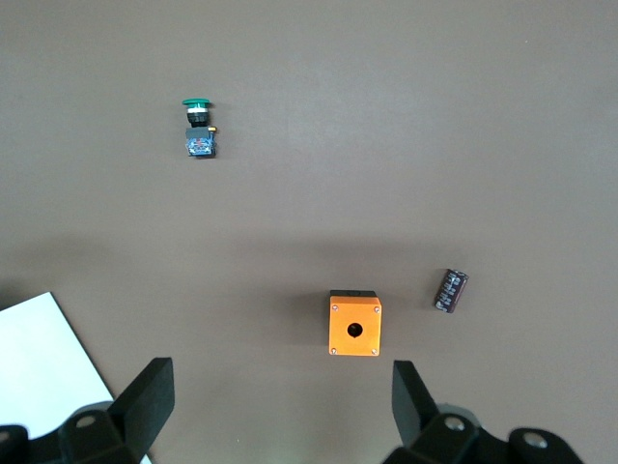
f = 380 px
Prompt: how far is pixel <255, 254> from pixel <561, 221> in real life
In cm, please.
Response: 46.5

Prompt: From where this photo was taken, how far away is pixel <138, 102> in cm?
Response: 54.8

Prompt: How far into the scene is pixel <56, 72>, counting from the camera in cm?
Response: 54.5

